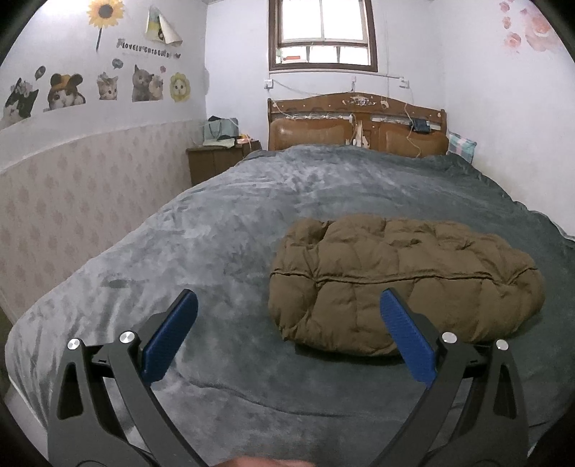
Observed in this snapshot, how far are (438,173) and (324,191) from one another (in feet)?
3.482

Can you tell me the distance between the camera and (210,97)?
7.164 feet

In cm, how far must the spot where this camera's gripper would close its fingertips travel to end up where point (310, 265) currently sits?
16.3

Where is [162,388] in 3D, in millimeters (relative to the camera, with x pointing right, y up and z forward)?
(-141, -179, 170)

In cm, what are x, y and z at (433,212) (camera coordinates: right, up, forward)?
(55.7, 6.2, 71.8)

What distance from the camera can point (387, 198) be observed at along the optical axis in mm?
829

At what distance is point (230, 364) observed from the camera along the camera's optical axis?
8.50 inches

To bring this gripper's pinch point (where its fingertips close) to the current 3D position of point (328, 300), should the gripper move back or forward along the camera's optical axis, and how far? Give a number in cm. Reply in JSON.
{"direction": "forward", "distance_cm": 11.0}

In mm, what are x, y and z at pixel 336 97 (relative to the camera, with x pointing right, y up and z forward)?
(475, 1293, 1885)

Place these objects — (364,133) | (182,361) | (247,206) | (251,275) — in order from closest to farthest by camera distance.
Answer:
1. (182,361)
2. (251,275)
3. (247,206)
4. (364,133)

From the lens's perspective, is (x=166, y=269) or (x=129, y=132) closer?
(x=166, y=269)

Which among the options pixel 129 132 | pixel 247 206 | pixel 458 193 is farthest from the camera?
pixel 129 132

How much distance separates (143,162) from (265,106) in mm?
1365

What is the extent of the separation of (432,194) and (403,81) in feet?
5.283

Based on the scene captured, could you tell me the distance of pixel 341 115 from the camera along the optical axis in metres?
1.934

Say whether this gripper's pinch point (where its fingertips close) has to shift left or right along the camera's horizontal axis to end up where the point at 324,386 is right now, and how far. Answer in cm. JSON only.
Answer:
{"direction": "right", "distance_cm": 3.9}

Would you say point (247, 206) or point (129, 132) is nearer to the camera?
point (247, 206)

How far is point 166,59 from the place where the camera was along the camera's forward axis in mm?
1387

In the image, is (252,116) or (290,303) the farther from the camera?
(252,116)

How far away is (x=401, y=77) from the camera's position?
165.4 cm

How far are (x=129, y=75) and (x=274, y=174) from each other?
148.9cm

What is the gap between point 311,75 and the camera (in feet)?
6.162

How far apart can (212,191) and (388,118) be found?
1.875 m

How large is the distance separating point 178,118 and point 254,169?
133.4cm

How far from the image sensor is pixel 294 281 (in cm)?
26.4

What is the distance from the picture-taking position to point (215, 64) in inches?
78.42

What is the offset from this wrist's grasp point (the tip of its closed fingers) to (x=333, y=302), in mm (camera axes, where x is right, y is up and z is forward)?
(51, -49, 107)
